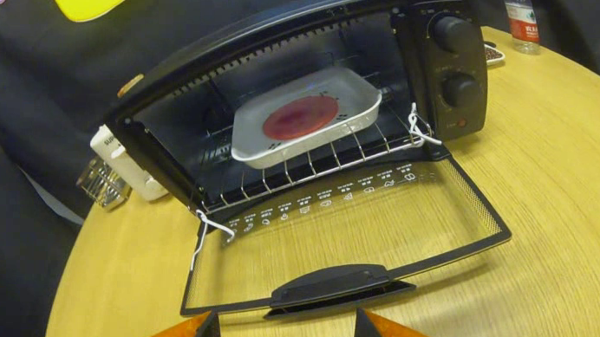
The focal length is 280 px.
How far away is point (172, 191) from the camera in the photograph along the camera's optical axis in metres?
0.267

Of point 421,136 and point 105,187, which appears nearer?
point 421,136

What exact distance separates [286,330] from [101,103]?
2.381 feet

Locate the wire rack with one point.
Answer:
(309, 167)

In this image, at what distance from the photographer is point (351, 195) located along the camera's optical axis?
26.0 cm

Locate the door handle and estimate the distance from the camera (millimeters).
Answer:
(335, 287), 168 millimeters

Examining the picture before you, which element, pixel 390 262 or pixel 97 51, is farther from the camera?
pixel 97 51

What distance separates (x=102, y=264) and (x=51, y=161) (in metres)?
0.556

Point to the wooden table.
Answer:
(578, 171)

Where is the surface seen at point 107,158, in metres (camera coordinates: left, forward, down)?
(0.273, 0.342, -0.028)

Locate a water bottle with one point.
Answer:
(519, 14)

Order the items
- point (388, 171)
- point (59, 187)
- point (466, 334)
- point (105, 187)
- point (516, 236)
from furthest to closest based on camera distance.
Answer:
1. point (59, 187)
2. point (105, 187)
3. point (388, 171)
4. point (516, 236)
5. point (466, 334)

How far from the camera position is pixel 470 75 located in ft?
0.662

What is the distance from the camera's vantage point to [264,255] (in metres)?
0.244

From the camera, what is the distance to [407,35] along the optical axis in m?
0.184

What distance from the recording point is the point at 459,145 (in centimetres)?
26.2

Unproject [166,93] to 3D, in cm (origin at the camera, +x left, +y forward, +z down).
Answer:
(9.9, 19.4, -6.9)

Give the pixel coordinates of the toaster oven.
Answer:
[301, 93]

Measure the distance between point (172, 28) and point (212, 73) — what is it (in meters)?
0.495

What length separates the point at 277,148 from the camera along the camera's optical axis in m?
0.253

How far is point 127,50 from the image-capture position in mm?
526

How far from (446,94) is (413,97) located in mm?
30
